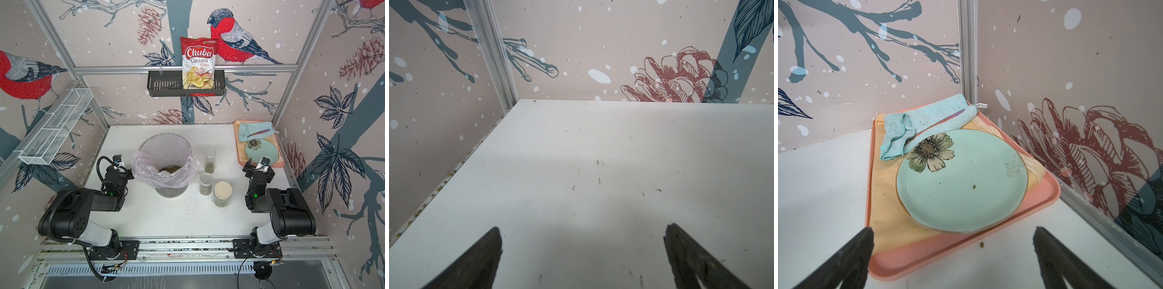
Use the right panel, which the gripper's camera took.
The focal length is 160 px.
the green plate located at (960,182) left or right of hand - right
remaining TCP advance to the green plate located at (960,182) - 13.3 cm
